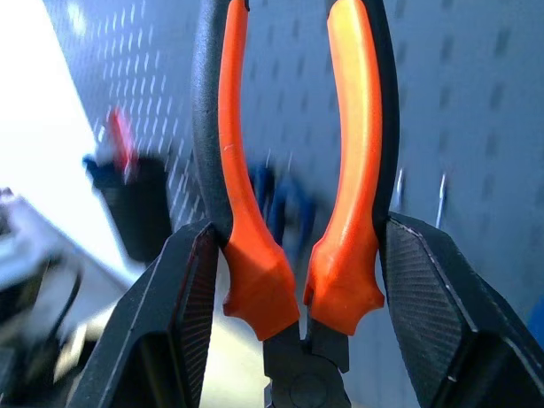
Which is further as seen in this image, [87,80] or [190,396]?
[87,80]

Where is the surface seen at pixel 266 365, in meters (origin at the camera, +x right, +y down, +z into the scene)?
(-0.002, 0.044, 0.095)

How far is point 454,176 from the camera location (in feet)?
0.71

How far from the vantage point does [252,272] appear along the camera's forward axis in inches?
3.54

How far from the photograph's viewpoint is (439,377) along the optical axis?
0.07 meters

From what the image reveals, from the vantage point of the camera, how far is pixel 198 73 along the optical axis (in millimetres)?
89

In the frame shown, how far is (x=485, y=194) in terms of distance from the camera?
0.685ft

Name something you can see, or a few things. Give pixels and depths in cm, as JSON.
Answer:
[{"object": "orange-and-black handles", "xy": [252, 256], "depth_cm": 9.0}]

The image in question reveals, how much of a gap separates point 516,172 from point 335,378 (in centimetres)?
16.6

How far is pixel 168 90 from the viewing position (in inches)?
14.70

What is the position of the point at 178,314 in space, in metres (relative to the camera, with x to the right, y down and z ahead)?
(-0.017, 0.020, 0.064)

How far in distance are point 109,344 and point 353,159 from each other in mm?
69

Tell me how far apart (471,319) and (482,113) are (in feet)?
0.55

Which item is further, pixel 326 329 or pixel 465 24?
pixel 465 24

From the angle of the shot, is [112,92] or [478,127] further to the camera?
[112,92]

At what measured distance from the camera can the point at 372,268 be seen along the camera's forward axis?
0.09 metres

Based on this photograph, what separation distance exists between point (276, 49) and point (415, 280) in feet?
0.73

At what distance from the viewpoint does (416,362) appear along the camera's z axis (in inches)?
3.03
